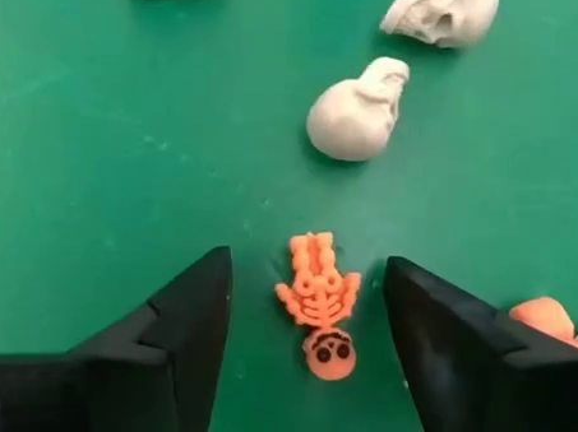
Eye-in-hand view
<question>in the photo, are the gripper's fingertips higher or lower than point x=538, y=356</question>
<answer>higher</answer>
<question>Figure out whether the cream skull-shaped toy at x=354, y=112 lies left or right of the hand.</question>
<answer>right</answer>
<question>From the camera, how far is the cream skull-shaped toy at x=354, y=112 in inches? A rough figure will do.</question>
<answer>4</answer>
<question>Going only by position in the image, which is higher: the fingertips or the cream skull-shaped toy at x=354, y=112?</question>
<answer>the cream skull-shaped toy at x=354, y=112</answer>
